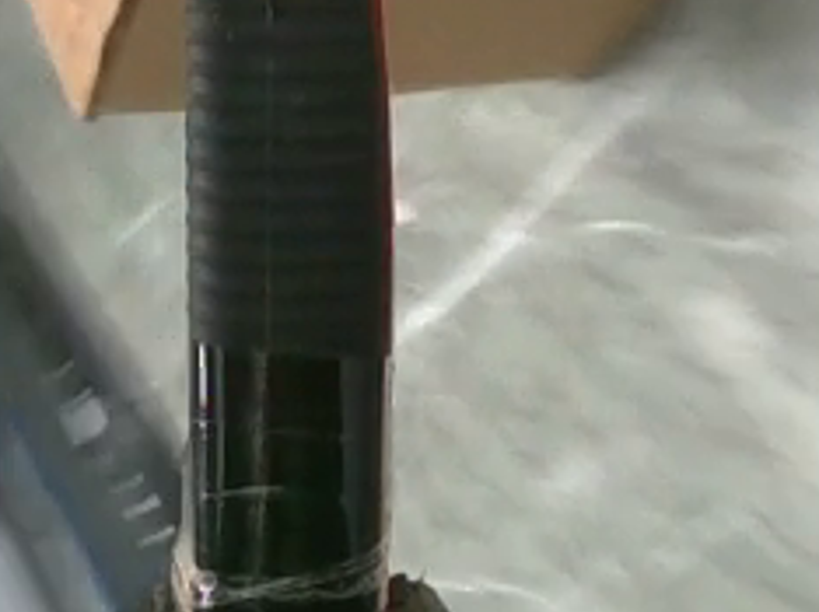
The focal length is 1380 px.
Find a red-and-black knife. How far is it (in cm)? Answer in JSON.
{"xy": [285, 138], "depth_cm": 11.1}
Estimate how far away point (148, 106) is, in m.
0.211
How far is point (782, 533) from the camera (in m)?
0.246
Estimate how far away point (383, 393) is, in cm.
11.7
